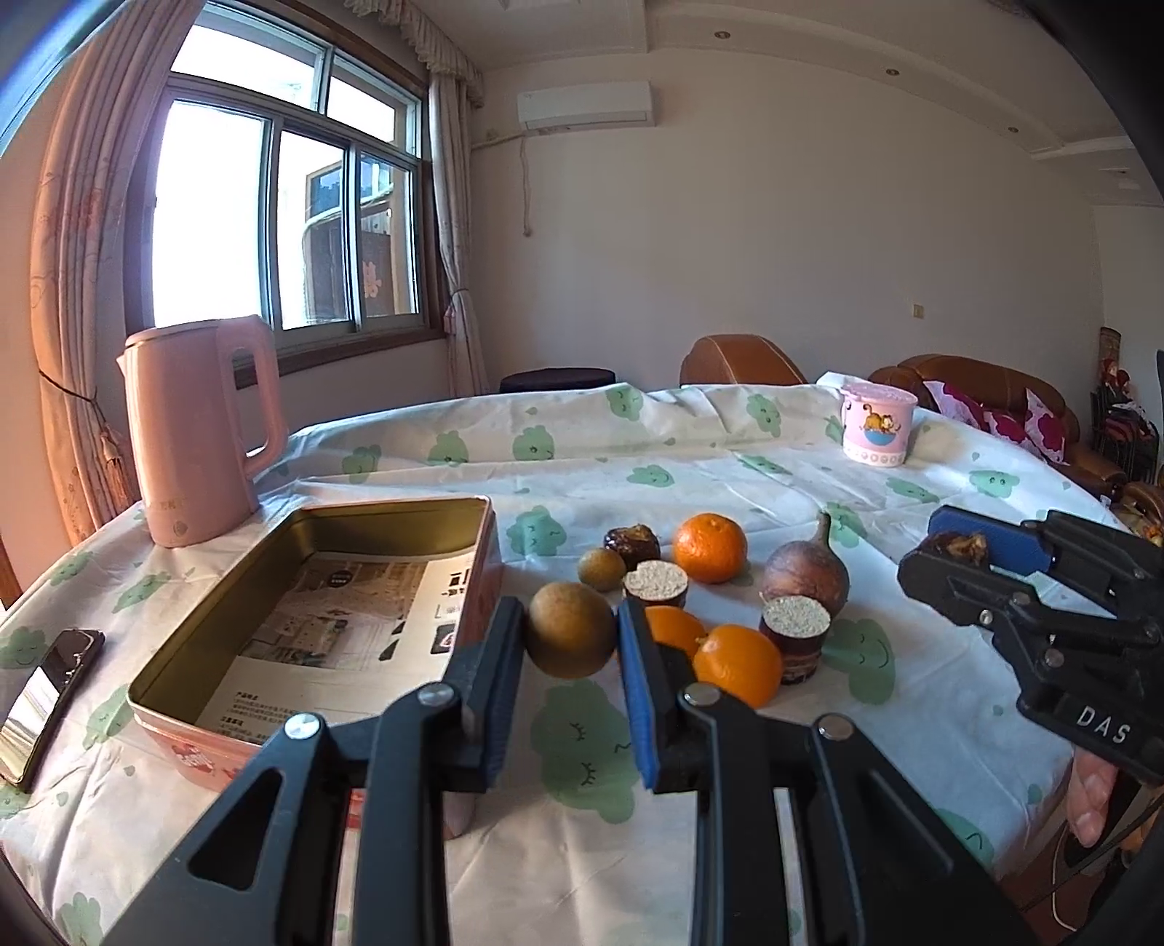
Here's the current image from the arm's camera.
Query: Suppose the pink cup gets nudged to the right in the picture; would it end up more centred?
Result: no
Query: Nudge the pink cup a little leftward in the picture: are the small brown round fruit @ (572, 632) and the pink cup then closer together or further apart?
Result: closer together
Query: Trimming the image from the bottom edge upward, which of the pink kettle or the small brown round fruit @ (572, 632) stays visible longer?
Result: the pink kettle
Query: Would it be a mistake to say the small brown round fruit @ (572, 632) is farther from the camera than the pink cup?
Result: yes
Query: Relative to the pink kettle, is the camera's pointing error a leftward one?
Result: no
Query: Turning the camera which way, left or right, would fail to move the pink kettle toward the centre of the frame?
Result: right
